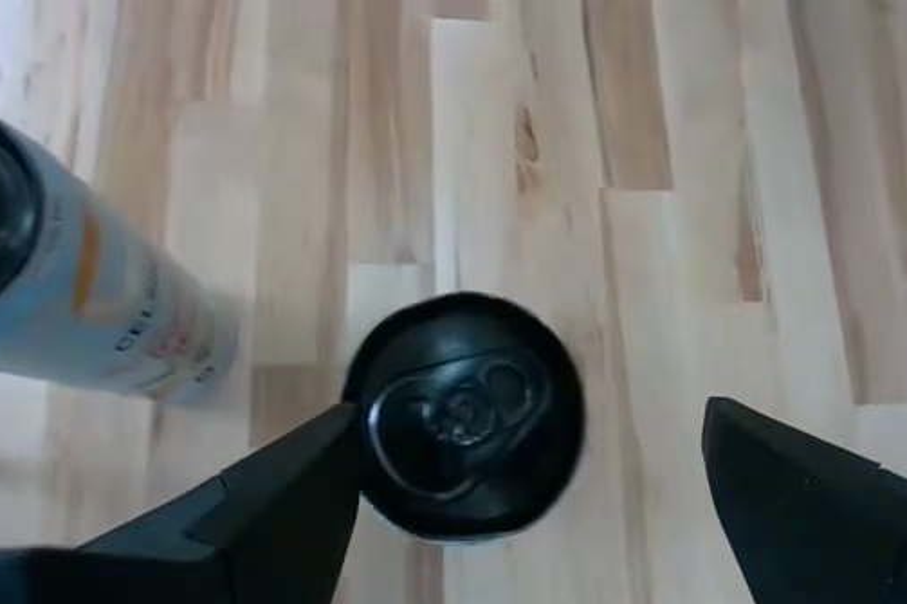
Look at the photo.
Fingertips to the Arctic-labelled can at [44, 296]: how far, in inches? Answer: 4.5 in
